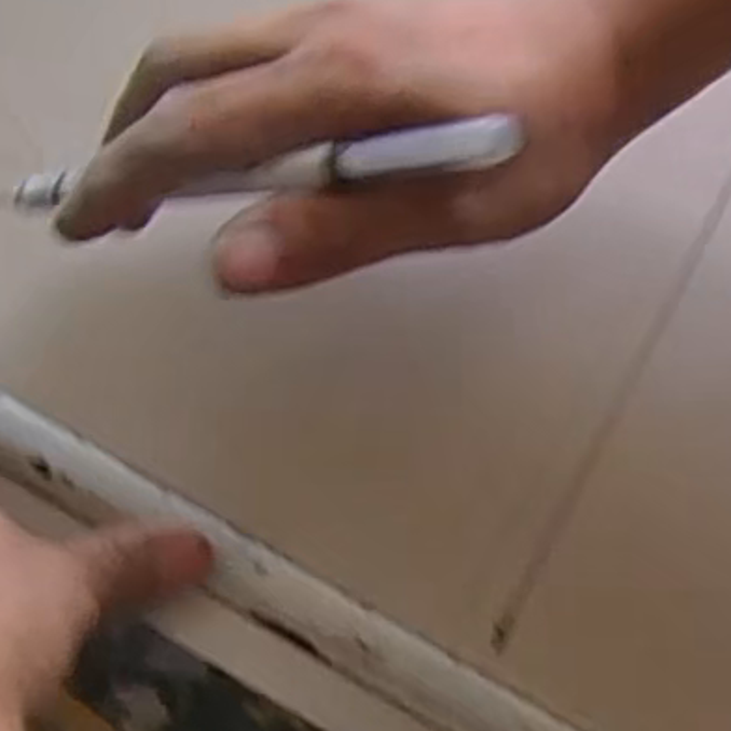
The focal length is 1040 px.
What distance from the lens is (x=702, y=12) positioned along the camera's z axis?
276mm

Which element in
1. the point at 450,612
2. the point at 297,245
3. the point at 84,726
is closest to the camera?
the point at 297,245

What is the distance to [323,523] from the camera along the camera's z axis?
353 mm

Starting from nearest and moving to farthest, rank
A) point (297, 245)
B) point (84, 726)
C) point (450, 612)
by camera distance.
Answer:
point (297, 245), point (450, 612), point (84, 726)

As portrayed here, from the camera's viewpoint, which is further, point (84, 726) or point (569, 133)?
point (84, 726)

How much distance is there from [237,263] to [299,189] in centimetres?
2.5

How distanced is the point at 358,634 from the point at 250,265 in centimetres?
13.9

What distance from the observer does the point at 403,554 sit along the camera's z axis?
13.81 inches

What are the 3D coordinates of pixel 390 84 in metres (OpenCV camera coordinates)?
(0.007, -0.072, 0.262)

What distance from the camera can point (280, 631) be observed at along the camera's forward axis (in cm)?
34.4

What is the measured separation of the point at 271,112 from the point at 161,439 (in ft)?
0.445

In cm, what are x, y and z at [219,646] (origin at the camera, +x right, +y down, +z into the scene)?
(-4.7, 9.0, 34.4)

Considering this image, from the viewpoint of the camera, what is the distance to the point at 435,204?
0.268 meters

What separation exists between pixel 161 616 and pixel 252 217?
5.82 inches

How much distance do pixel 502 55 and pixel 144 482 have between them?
0.183 meters

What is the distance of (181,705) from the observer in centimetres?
39.4

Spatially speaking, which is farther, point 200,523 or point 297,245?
point 200,523

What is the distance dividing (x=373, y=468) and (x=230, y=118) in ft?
0.463

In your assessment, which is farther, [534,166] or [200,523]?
[200,523]

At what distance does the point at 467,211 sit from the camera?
27.1 cm

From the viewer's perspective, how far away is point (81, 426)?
0.356 m

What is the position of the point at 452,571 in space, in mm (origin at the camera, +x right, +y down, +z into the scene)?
(29, 68, 349)

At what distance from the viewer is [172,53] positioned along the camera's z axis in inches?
10.85
